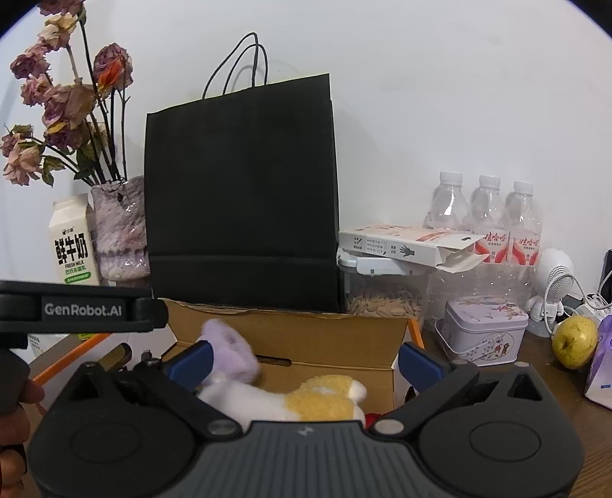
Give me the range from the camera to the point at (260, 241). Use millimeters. 313
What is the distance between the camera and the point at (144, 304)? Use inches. 4.2
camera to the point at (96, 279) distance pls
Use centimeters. 35.9
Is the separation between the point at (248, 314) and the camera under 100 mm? no
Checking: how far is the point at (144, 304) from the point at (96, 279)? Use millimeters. 363
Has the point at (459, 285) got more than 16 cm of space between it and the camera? yes
